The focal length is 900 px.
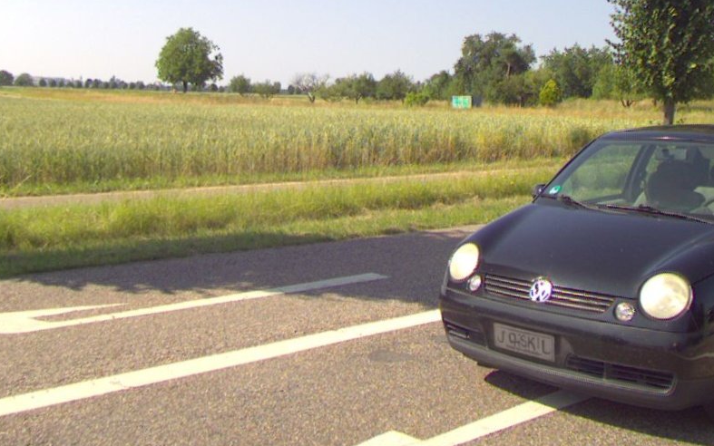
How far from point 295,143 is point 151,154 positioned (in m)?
3.79

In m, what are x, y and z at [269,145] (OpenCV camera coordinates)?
(-1.99, -1.67, 20.19)

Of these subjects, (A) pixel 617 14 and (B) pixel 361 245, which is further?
(A) pixel 617 14

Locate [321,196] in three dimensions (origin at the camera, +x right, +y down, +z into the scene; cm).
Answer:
(-57, -41, 1416)

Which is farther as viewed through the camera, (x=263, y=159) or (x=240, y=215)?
(x=263, y=159)

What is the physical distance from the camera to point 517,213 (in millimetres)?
5579

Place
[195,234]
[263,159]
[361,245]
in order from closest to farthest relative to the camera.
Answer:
[361,245], [195,234], [263,159]

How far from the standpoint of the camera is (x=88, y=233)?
10899mm

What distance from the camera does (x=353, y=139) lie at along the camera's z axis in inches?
876

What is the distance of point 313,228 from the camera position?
36.7 ft

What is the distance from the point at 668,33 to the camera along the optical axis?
21014mm

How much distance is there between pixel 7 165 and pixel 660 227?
1346cm

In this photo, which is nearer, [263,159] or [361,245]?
[361,245]

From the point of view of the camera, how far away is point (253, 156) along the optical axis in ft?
65.1

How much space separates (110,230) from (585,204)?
6.71m

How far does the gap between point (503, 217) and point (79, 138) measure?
1397 cm

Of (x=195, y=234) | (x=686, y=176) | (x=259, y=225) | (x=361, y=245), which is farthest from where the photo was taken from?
(x=259, y=225)

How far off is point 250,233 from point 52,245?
232 centimetres

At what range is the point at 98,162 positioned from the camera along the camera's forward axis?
17081mm

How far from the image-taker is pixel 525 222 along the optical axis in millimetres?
5415

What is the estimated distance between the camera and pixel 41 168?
1655 centimetres

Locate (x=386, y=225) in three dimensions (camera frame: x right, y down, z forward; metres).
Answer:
(0.35, 0.01, 11.59)

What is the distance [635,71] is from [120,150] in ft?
39.7
